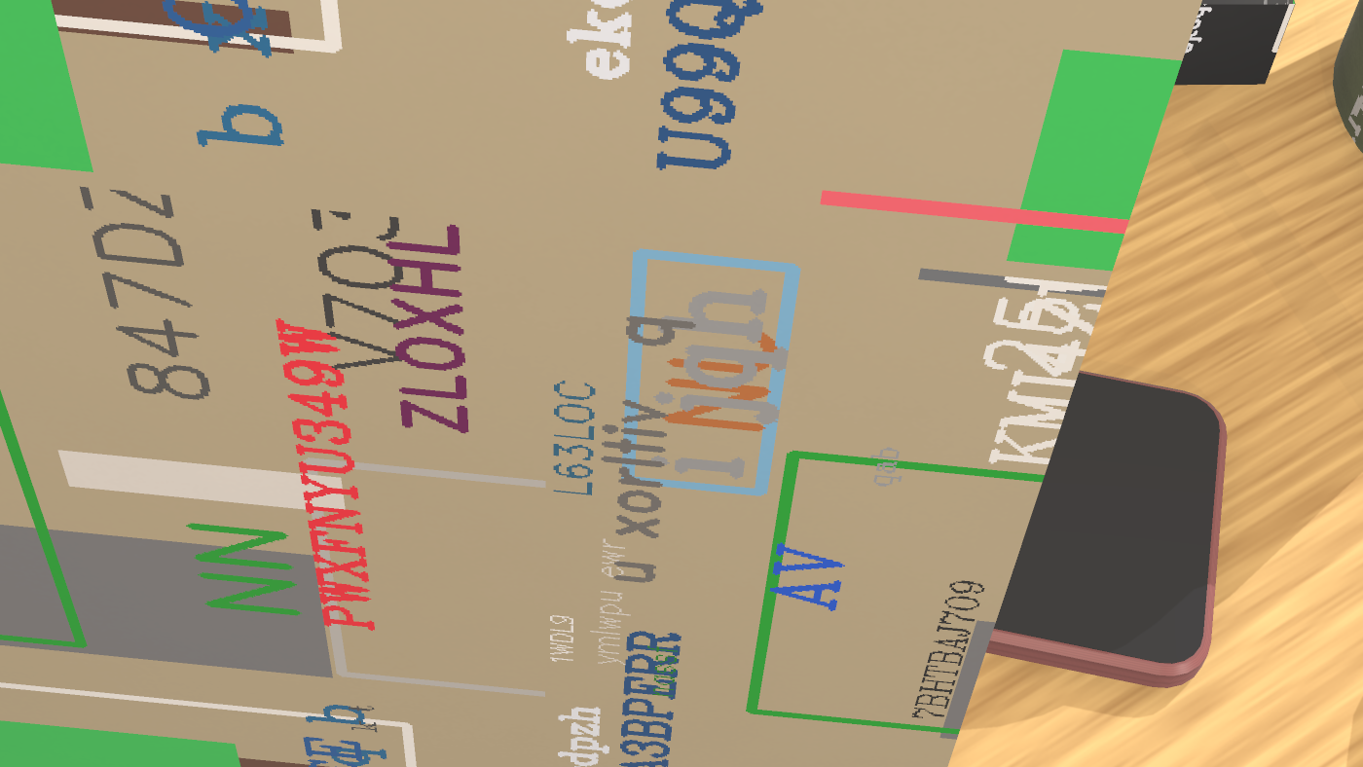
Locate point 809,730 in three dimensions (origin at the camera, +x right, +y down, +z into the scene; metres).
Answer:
(0.018, 0.048, 0.305)

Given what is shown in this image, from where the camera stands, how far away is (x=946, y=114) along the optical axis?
20.5 centimetres

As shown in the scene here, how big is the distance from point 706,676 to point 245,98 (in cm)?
11.6

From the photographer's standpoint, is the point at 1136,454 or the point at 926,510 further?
the point at 1136,454

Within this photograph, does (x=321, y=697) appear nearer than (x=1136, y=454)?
Yes

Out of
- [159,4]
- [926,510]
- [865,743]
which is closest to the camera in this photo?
[159,4]

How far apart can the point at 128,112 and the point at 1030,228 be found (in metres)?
0.088

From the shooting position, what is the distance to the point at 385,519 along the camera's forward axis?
0.270 meters

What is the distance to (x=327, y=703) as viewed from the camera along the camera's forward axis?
0.311m

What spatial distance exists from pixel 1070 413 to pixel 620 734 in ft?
0.641

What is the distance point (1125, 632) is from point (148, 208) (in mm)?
272

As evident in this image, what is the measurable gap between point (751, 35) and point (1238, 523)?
30.3 centimetres

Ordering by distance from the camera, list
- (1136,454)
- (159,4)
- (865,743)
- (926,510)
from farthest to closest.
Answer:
(1136,454) > (865,743) > (926,510) > (159,4)

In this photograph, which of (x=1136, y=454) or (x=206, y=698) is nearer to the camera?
(x=206, y=698)

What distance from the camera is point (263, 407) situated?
9.95 inches

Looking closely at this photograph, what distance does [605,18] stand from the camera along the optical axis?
0.651ft

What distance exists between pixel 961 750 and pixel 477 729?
15.3 cm

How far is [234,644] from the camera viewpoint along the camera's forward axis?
29.9 cm

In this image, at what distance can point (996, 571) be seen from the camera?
268 millimetres

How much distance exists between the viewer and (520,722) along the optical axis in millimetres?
311

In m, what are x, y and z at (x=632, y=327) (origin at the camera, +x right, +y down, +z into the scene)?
(-0.005, -0.006, 0.235)

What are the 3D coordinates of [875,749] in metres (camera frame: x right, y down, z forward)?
(0.027, 0.051, 0.308)

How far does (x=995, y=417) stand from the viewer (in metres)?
0.242
